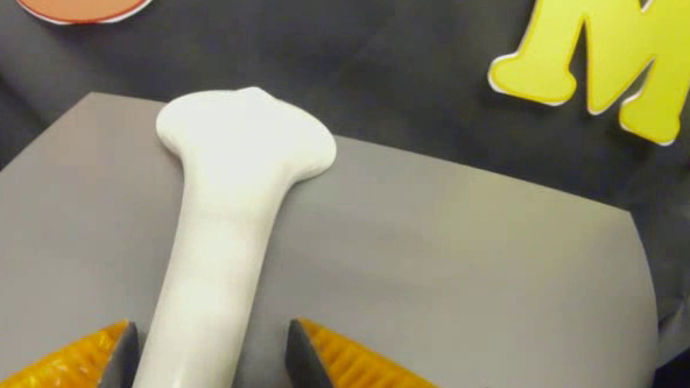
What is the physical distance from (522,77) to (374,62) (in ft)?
0.592

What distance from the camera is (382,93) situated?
42.6 cm

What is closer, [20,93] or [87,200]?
[87,200]

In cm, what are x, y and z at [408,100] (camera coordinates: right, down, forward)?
(8.1, -12.2, 43.1)

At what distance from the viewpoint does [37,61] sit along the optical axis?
341 mm

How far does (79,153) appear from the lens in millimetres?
170

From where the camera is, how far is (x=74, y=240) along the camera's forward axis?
0.439 ft

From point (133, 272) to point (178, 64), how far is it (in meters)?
0.349

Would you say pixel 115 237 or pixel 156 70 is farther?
pixel 156 70

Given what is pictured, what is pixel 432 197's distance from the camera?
0.218 m

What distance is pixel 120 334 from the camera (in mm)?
98

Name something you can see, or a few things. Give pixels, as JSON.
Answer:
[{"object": "white garment steamer", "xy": [216, 280]}]

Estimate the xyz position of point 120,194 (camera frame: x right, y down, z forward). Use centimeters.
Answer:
(-10.8, 0.1, 15.9)

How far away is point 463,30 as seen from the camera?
364mm

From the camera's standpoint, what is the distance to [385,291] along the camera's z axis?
16.4cm

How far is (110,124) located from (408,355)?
219 mm

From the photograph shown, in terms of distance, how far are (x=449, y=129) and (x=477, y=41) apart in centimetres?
13.3

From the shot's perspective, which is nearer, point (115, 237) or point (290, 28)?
point (115, 237)
